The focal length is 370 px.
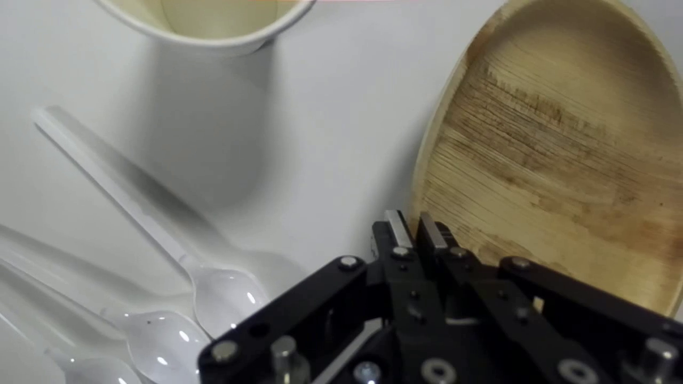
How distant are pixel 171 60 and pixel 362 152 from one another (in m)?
0.111

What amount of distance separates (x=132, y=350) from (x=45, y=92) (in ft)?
0.450

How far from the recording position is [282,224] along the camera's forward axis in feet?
0.685

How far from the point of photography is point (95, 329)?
7.60 inches

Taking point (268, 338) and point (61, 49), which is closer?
point (268, 338)

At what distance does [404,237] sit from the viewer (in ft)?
0.455

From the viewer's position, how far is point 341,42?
0.653 ft

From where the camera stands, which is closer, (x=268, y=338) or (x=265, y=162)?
(x=268, y=338)

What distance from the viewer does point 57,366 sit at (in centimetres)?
19.1

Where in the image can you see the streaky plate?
(555, 160)

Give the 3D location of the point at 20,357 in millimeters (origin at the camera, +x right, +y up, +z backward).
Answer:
(-161, -85, -186)

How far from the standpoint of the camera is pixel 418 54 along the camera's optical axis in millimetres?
210

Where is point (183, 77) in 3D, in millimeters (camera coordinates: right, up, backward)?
(-77, 58, -184)

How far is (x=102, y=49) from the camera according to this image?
6.84 inches

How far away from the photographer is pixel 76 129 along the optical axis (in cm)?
17.7

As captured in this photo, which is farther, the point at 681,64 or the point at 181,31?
the point at 681,64

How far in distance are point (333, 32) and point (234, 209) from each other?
110 millimetres
